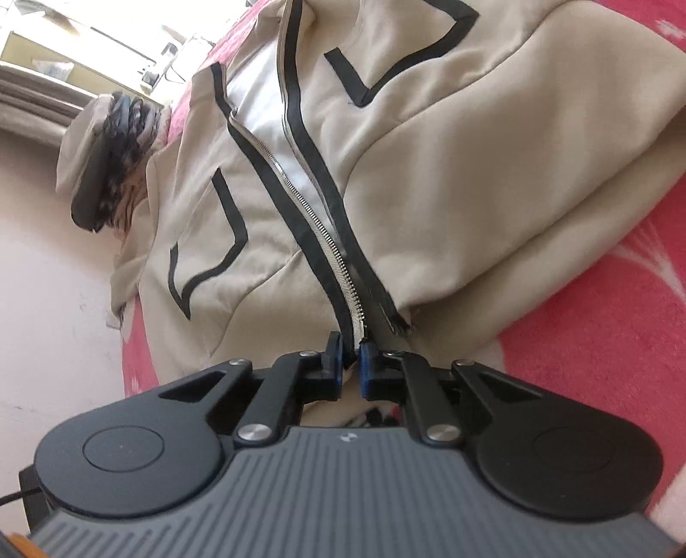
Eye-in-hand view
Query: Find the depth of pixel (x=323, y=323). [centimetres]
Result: 15.6 cm.
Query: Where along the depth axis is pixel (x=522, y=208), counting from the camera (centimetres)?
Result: 12.1 cm.
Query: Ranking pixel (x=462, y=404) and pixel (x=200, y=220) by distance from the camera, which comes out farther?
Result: Pixel (x=200, y=220).
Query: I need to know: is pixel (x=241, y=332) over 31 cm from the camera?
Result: No.
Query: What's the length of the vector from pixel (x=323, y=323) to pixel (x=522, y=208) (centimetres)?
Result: 10.7 cm.
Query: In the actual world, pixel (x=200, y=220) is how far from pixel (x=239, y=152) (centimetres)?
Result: 8.5 cm.
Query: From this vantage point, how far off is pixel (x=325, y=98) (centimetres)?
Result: 22.5 cm.
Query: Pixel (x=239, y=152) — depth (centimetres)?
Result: 29.4 cm.
